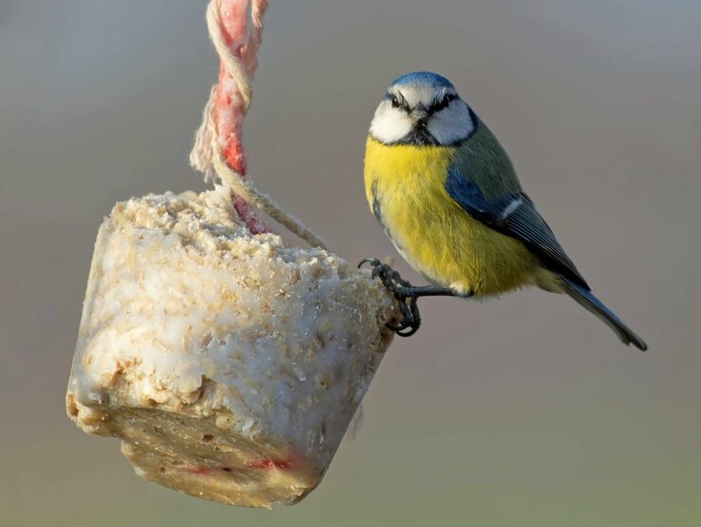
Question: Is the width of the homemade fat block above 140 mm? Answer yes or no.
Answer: No.

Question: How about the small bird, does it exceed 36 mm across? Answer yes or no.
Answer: Yes.

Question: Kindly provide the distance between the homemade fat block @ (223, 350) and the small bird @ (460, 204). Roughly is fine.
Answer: 110 mm.

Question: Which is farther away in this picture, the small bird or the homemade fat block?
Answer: The small bird.

